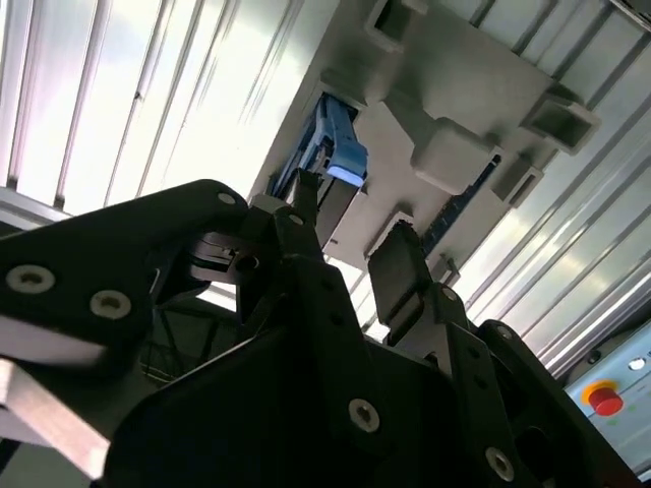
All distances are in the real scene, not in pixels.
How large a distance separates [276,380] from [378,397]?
18 millimetres

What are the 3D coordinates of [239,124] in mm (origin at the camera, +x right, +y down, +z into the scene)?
(-68, -95, 327)

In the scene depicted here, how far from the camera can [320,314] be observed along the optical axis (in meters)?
0.080

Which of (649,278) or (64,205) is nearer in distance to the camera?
(64,205)

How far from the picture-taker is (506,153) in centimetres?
30.8

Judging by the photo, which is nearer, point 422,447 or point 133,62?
point 422,447

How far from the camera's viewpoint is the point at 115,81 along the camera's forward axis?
0.310 meters

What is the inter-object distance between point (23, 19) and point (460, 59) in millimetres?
318

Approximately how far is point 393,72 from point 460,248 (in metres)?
0.171

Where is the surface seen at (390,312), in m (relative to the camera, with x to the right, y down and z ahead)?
(0.021, 0.023, 0.129)

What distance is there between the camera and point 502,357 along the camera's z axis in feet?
0.359

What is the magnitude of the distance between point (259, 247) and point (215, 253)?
0.038ft

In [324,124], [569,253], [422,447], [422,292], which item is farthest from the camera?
[569,253]

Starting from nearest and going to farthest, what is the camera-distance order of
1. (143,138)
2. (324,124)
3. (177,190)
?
(177,190) → (324,124) → (143,138)

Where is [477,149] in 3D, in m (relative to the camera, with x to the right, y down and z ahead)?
(0.072, -0.043, 0.187)

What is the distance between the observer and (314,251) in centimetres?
10.5

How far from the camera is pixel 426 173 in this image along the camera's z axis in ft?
0.635

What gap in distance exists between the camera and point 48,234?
0.071 metres

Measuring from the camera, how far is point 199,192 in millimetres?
103

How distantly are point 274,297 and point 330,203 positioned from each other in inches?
4.05

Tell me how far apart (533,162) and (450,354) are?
301 millimetres

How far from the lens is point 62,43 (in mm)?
296

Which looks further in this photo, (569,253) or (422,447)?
(569,253)
